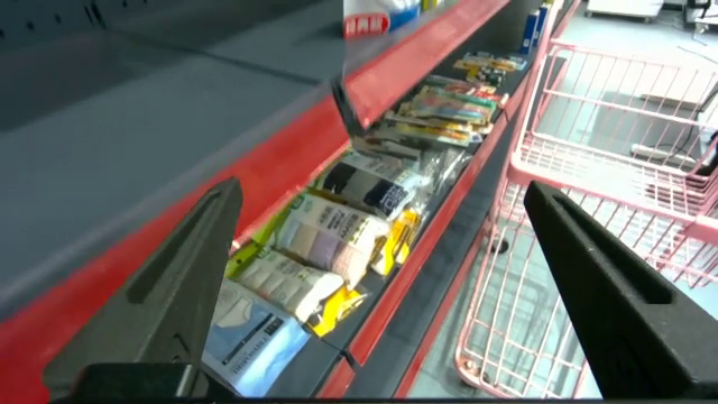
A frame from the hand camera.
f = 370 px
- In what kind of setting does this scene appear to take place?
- A store aisle
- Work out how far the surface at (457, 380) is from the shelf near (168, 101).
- 102.4 centimetres
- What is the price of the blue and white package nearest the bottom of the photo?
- Cannot be determined
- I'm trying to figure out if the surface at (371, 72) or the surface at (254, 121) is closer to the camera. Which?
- The surface at (254, 121)
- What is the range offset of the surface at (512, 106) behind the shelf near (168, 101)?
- 89.4 centimetres
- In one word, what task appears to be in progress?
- Shopping
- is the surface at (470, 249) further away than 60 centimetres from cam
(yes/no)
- Yes
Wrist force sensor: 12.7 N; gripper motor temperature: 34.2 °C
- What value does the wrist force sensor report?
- The wrist force sensor reports 12.7 N.
